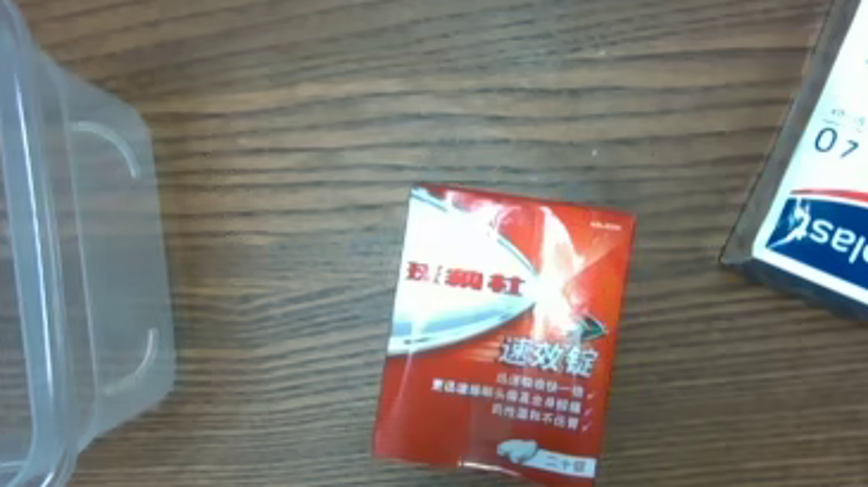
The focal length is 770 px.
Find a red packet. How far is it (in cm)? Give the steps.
Pixel: (512, 260)
Edge pixels: (483, 468), (524, 198)
Apparent span = √((524 − 483)² + (468 − 198)²) = 273 px
Real span ≈ 8.4 cm
Distance from the camera = focal length × real span / apparent span = 770 × 8.4 / 273 = 23.7 cm
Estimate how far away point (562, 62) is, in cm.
26.7
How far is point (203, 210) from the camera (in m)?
0.280
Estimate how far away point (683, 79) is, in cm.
26.3
